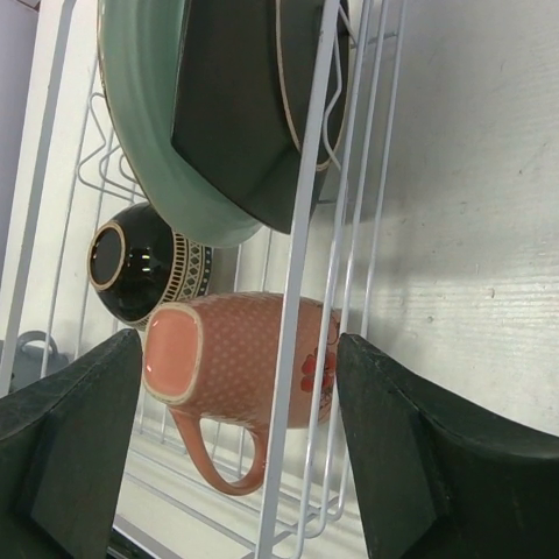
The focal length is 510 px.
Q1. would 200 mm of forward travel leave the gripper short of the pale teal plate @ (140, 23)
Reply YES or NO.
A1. NO.

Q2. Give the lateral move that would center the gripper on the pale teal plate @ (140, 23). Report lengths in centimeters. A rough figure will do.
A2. left: 4

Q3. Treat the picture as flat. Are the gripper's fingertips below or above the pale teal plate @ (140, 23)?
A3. Below.

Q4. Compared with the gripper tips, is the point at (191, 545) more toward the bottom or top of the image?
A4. Bottom.

